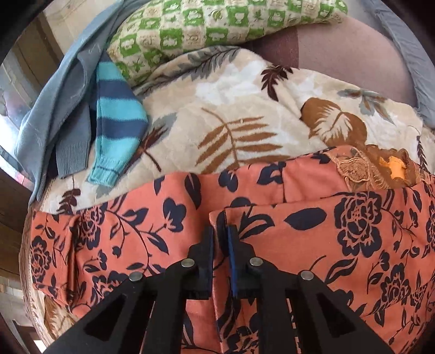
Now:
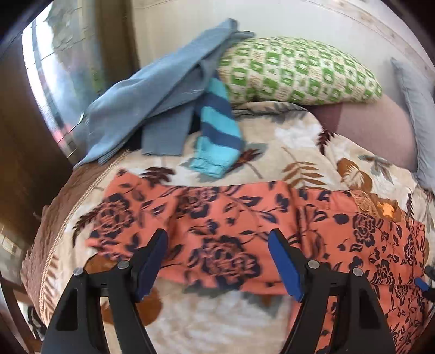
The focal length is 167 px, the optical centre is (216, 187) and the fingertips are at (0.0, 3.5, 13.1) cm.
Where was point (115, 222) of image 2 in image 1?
[40, 266]
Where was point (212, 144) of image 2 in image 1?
[109, 142]
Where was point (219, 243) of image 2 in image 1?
[106, 282]
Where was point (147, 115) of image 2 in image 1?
[47, 140]
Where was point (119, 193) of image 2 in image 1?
[38, 235]
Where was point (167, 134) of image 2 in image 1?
[71, 149]
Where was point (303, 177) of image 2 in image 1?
[236, 145]
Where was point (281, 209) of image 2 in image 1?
[171, 227]
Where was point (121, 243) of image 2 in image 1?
[46, 286]
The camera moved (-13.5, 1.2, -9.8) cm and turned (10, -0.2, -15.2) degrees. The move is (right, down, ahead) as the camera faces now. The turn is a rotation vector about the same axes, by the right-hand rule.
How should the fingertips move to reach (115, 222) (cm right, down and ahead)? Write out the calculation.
Match in image 1: (40, 266)
Lens distortion: too large to triangulate
Depth by eye ≈ 19.4 cm
Right of the camera ≈ -13.9 cm
Down from the camera ≈ 4.8 cm
Offset = (right, down, depth) - fingertips = (-13.9, 4.8, 19.4) - (0.0, 3.5, 13.1) = (-13.9, 1.3, 6.3) cm
Is that point where the fingertips would close? no
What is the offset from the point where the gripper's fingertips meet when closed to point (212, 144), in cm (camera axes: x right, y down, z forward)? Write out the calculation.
Match in image 1: (109, 142)
Lens distortion: too large to triangulate
Depth by eye ≈ 32.1 cm
Right of the camera ≈ -0.9 cm
Down from the camera ≈ -8.4 cm
Offset = (right, down, depth) - fingertips = (-0.9, -8.4, 32.1) - (0.0, 3.5, 13.1) = (-0.9, -11.9, 19.0) cm
Is that point where the fingertips would close? no
